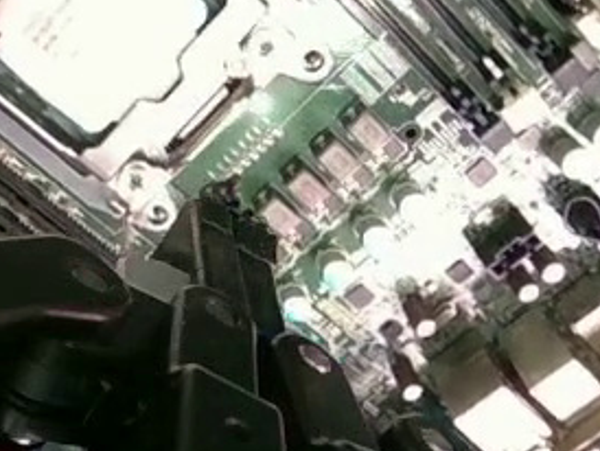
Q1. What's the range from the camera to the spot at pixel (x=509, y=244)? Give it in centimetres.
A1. approximately 23.8cm

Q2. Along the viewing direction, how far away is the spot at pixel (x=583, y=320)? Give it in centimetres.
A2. approximately 24.4cm

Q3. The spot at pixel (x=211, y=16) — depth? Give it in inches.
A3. approximately 8.1in

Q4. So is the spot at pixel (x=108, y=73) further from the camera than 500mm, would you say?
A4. no

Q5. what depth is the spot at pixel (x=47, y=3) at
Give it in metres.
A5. approximately 0.196m

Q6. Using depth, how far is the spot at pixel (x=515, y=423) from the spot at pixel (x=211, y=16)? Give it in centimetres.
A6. approximately 13.2cm

